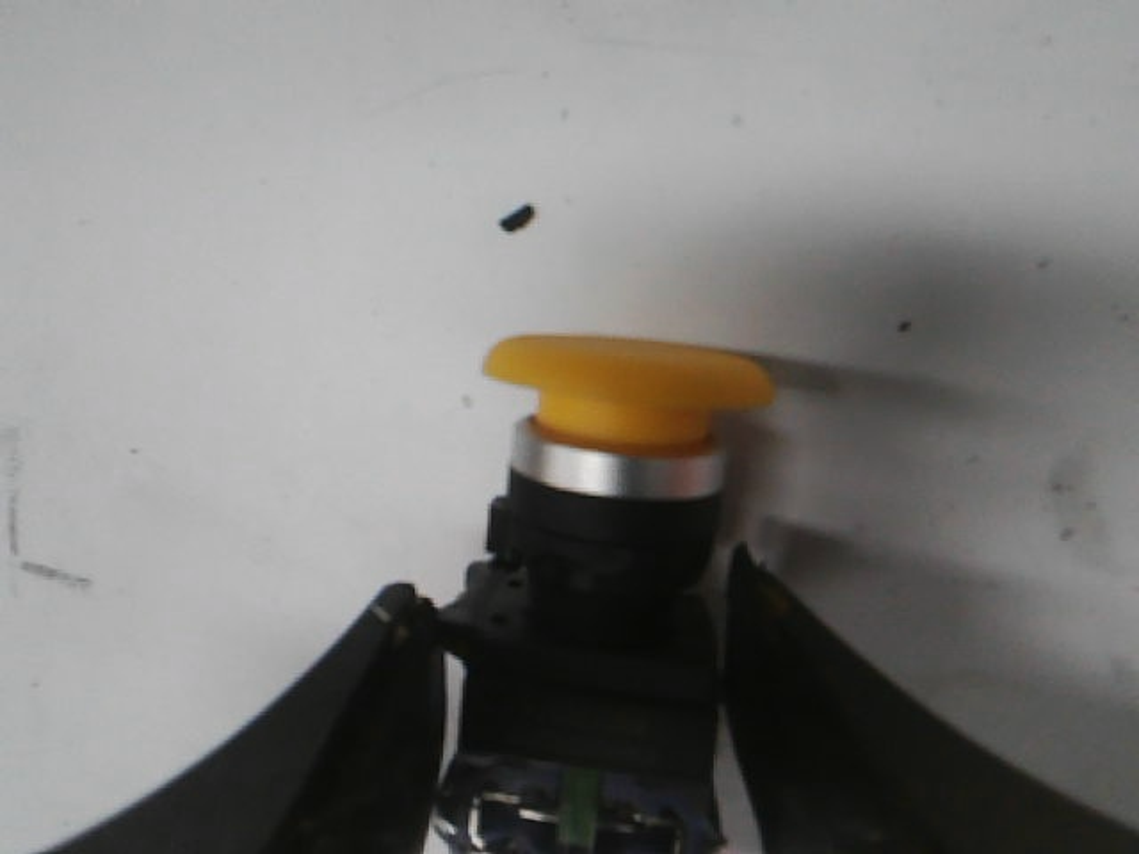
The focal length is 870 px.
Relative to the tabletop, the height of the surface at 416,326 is 0.0 cm.
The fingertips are 2.6 cm off the tabletop.
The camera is 13.6 cm above the tabletop.
